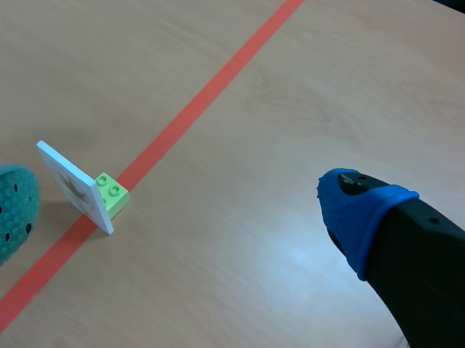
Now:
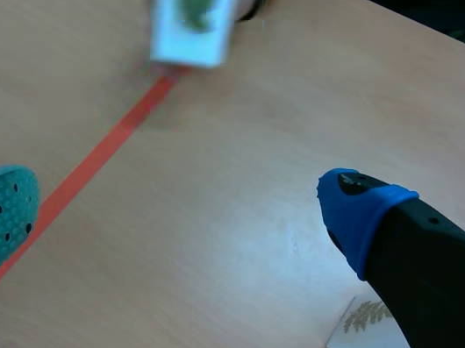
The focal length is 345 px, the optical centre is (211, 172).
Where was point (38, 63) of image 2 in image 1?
[89, 63]
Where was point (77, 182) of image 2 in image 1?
[127, 184]
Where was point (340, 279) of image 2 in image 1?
hidden
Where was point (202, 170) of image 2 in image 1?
[252, 175]
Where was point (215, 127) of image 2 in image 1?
[266, 131]
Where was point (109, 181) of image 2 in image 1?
[158, 184]
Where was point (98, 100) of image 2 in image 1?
[148, 101]
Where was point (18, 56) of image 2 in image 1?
[71, 56]
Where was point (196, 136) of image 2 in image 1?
[247, 140]
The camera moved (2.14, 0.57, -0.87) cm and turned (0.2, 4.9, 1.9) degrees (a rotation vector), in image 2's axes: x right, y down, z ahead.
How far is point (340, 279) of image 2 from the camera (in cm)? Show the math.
Match in image 1: hidden, so can't triangulate
Depth by eye ≈ 33.1 cm
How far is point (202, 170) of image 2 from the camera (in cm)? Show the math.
Match in image 1: (252, 175)
Lens distortion: small
Without the rotation = (252, 175) rotated by (-0.2, -4.9, -1.9) degrees = (222, 175)
Shift in x = 222 − 202 = 20 px
Pixels from centre = 222 − 211 = 11 px
Depth = (focal length × move right − pixels from centre × move ahead) / shift = (345 × 2.14 − 11 × (-0.87)) / 20 = (738.3 − (-9.57)) / 20 = 747.87 / 20 = 37.4 cm
